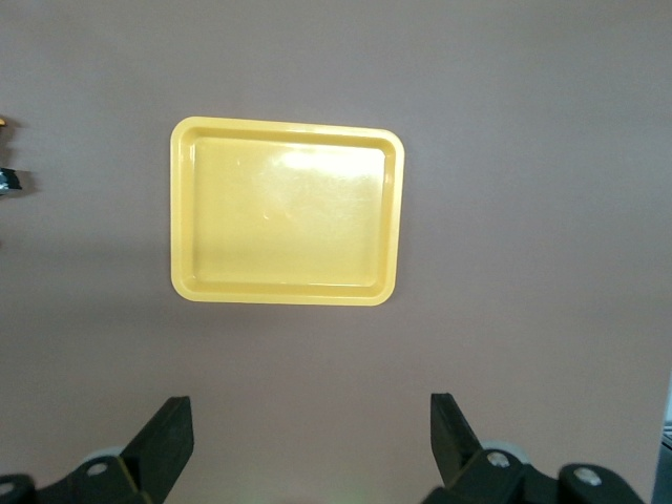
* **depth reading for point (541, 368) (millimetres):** 701
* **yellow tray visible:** true
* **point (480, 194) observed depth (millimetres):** 643
